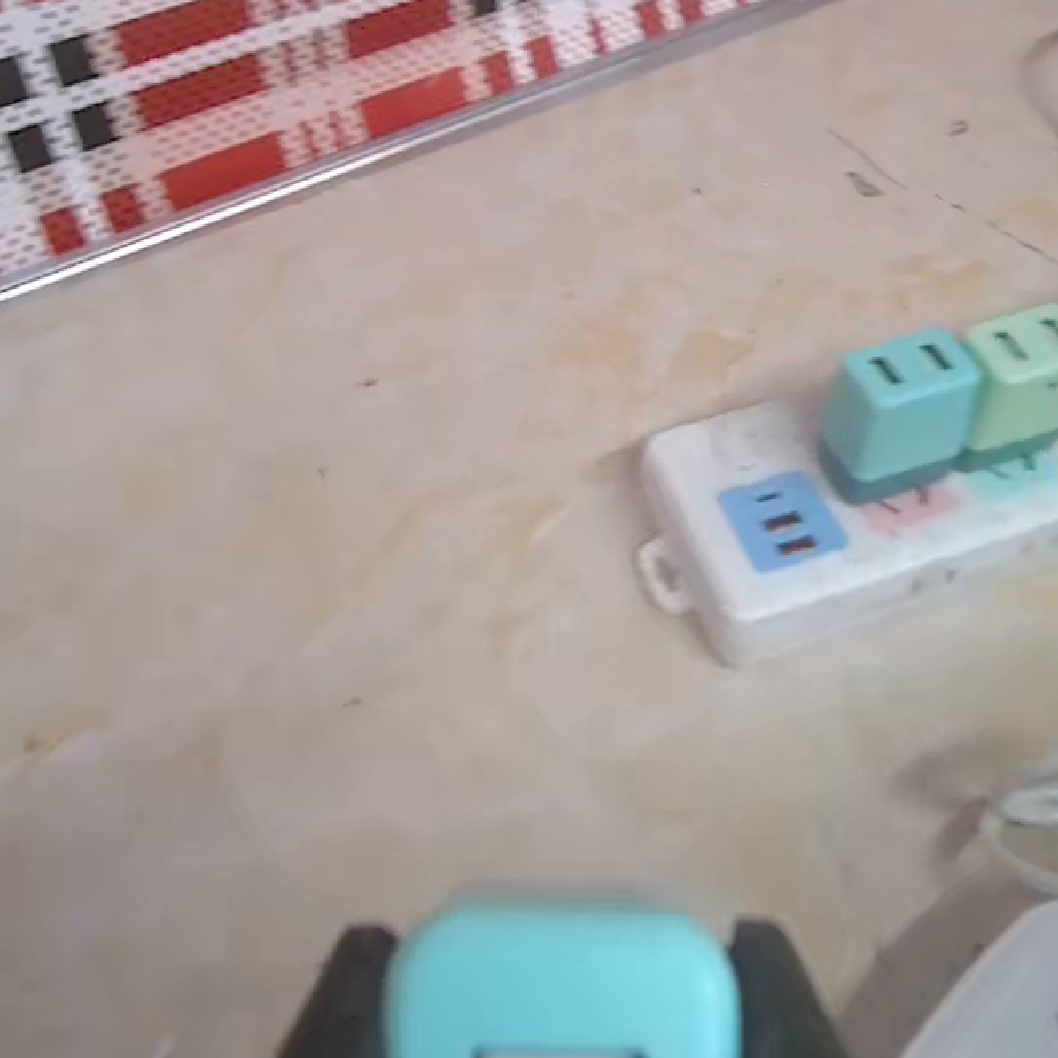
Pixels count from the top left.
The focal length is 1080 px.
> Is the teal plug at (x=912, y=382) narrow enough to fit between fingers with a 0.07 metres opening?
yes
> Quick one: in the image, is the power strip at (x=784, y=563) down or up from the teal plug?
down
